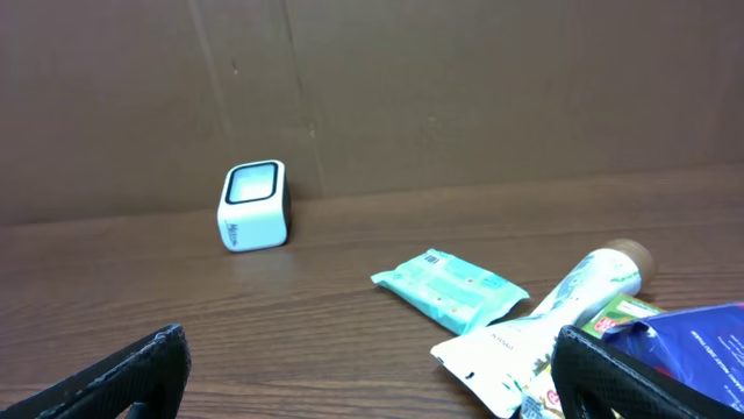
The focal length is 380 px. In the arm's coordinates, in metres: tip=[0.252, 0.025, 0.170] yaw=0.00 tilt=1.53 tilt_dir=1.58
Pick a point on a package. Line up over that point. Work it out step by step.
Package: at (686, 342)
Spot straight below the gripper: below the image
Gap right in the image ~ 0.151 m
Gap up in the image ~ 0.074 m
Image right, in the arm's axes = (cos(yaw), sin(yaw)) = (cos(0.00), sin(0.00)) = (1.000, 0.000)
Image up, in the arm's axes = (-sin(yaw), cos(yaw)) = (0.000, 1.000)
Move = gap right * image right + gap up * image up = 0.151 * (1.000, 0.000) + 0.074 * (0.000, 1.000) = (0.151, 0.074) m
Target = tip + move = (0.252, 0.025) + (0.151, 0.074) = (0.403, 0.099) m
Distance to move = sqrt(0.151**2 + 0.074**2) = 0.168 m
Lined up to begin with (within 0.02 m)? 0.168 >= 0.02, so no
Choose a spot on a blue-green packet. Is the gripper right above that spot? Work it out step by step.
Blue-green packet: at (460, 295)
Spot straight below the gripper: below the image
Gap right in the image ~ 0.061 m
Gap up in the image ~ 0.210 m
Image right, in the arm's axes = (cos(yaw), sin(yaw)) = (cos(0.00), sin(0.00)) = (1.000, 0.000)
Image up, in the arm's axes = (-sin(yaw), cos(yaw)) = (0.000, 1.000)
Move = gap right * image right + gap up * image up = 0.061 * (1.000, 0.000) + 0.210 * (0.000, 1.000) = (0.061, 0.210) m
Target = tip + move = (0.252, 0.025) + (0.061, 0.210) = (0.313, 0.235) m
Distance to move = sqrt(0.061**2 + 0.210**2) = 0.219 m
Lined up (within 0.02 m)? 0.219 >= 0.02, so no
